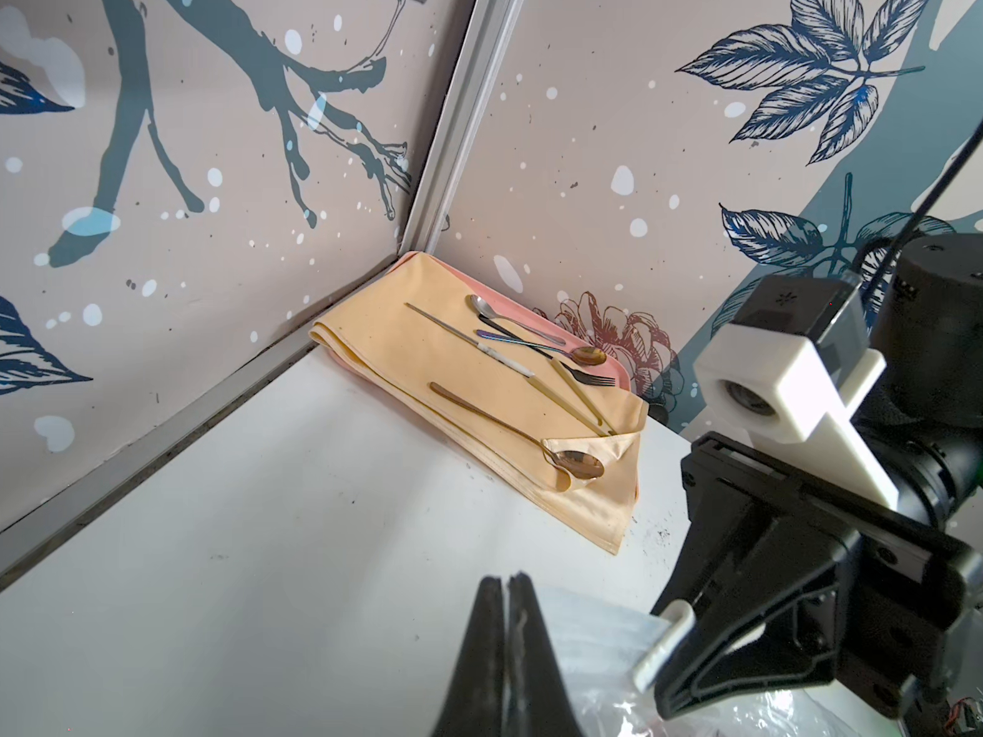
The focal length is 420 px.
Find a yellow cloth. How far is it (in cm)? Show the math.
Position in the image: (397, 338)
Edge pixels: (356, 294), (637, 485)
Span in the image = √((637 - 356)² + (485 - 294)²) = 340 px
Physical span ≈ 39.1 cm
Depth = focal length × physical span / span in the image = 420 × 39.1 / 340 = 48.3 cm
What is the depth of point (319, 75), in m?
0.36
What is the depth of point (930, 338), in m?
0.17
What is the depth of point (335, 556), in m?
0.31
